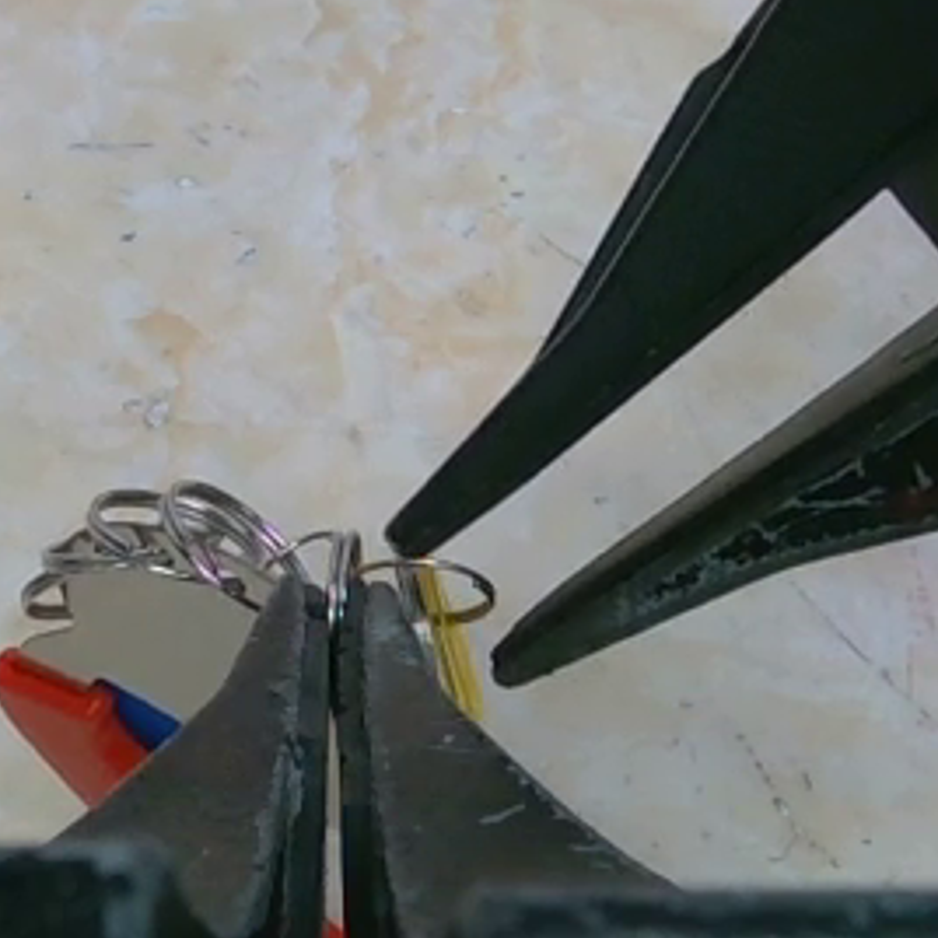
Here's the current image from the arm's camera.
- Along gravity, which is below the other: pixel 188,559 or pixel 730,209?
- pixel 188,559
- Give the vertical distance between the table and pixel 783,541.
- 0.151 m
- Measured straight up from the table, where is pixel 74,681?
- 0.105 m
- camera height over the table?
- 0.268 m
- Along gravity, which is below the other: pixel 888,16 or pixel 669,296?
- pixel 669,296
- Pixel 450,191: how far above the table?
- 0.000 m
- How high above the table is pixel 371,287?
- 0.000 m
